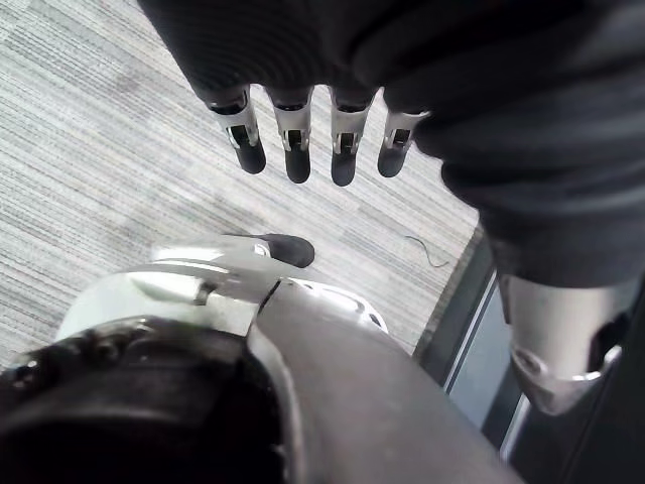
Q: What's nearer the camera in this picture, the surface at (460, 117) or the surface at (102, 140)?
A: The surface at (460, 117)
Q: Are the camera and the surface at (462, 330) separated by more than 300mm?
A: Yes
Q: Estimate depth: the surface at (293, 176). A rough figure will do.
A: Approx. 182mm
Q: Tell me if the surface at (360, 100) is farther away than the surface at (530, 235).
A: Yes
Q: how far away is the surface at (204, 274) from the camera in this shot
A rough figure will do.
A: Approx. 130mm
